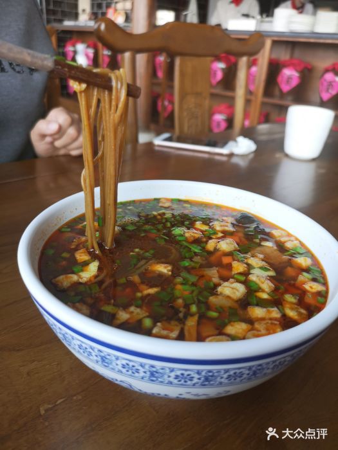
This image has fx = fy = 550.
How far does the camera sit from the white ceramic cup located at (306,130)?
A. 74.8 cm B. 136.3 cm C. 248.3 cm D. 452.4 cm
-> A.
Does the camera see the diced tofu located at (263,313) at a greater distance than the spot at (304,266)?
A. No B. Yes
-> A.
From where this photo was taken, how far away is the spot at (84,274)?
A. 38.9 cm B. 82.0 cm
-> A.
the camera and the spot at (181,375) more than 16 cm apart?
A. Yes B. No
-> A.
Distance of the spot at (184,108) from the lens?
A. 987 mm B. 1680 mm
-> A.
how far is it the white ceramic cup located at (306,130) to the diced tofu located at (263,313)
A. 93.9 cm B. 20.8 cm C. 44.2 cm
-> C.
